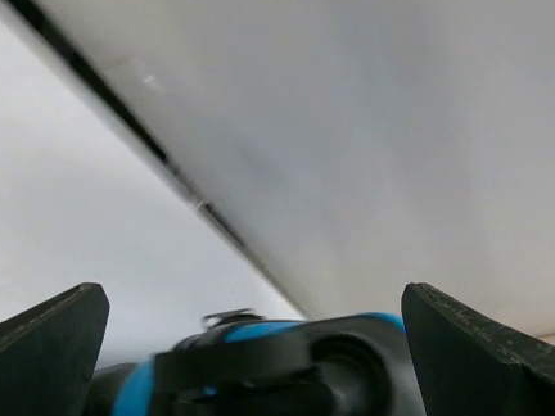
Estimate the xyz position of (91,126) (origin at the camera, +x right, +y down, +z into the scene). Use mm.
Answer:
(-153, -67, 416)

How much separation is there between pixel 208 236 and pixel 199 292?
73 mm

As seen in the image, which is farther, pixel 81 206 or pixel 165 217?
pixel 165 217

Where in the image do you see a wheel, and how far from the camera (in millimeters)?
(269, 397), 165 millimeters

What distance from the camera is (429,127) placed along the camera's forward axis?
1.626ft

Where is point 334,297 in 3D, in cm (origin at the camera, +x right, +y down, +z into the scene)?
(8.8, 13.8, 76.9)

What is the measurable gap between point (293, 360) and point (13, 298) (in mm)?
209

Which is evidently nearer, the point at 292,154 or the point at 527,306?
the point at 292,154

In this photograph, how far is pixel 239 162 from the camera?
0.527 m

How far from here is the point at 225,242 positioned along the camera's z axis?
579 millimetres

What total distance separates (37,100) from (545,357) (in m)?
0.370

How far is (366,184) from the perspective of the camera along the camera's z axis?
0.559m

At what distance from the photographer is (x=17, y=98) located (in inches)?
13.66

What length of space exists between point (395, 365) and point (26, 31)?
35.2 centimetres

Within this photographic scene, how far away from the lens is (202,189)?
0.559 m

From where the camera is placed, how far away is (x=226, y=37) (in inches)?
16.17

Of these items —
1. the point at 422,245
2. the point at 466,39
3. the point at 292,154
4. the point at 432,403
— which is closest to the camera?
the point at 432,403

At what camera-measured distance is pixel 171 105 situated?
46.6 centimetres
